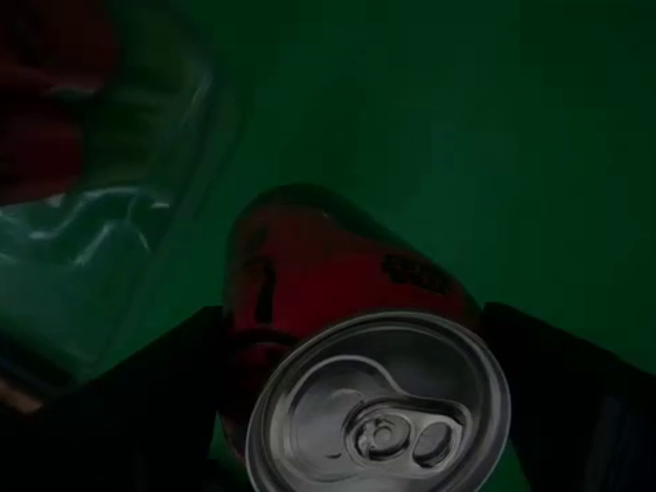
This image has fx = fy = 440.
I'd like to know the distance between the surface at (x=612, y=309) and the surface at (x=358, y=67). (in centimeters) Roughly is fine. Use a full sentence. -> Measured point to point, the surface at (x=612, y=309) and the surface at (x=358, y=67) are 23 cm apart.
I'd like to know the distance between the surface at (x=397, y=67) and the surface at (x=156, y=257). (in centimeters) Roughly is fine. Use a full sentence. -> Measured point to point, the surface at (x=397, y=67) and the surface at (x=156, y=257) are 20 cm apart.
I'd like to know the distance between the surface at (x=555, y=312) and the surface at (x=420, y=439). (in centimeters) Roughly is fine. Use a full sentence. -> Measured point to point, the surface at (x=555, y=312) and the surface at (x=420, y=439) are 25 cm apart.
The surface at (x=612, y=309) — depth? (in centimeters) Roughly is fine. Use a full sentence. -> In camera coordinates, the surface at (x=612, y=309) has a depth of 30 cm.
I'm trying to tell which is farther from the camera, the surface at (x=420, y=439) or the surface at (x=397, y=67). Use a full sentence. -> Between the surface at (x=420, y=439) and the surface at (x=397, y=67), the object deeper in the scene is the surface at (x=397, y=67).
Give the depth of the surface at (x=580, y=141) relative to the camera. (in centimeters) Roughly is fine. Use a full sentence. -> The camera sees the surface at (x=580, y=141) at a depth of 28 cm.
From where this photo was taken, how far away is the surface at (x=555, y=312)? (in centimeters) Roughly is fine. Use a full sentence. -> The camera sees the surface at (x=555, y=312) at a depth of 30 cm.
